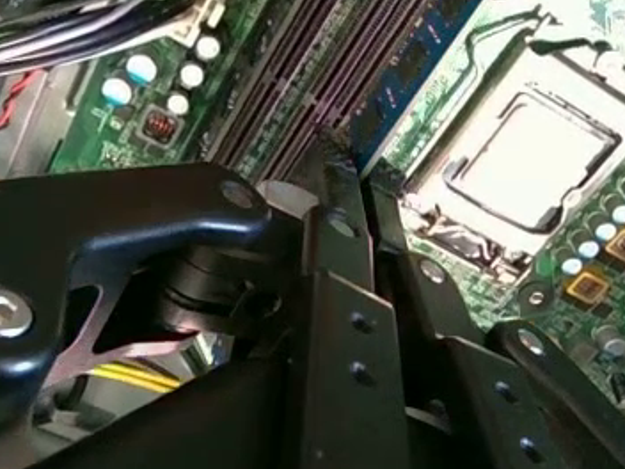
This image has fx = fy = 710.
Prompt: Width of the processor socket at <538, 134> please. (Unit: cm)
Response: To grasp the processor socket at <538, 134>, the gripper must open about 6.0cm.

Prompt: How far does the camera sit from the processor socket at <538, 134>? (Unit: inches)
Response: The processor socket at <538, 134> lies at roughly 7.7in from the camera.

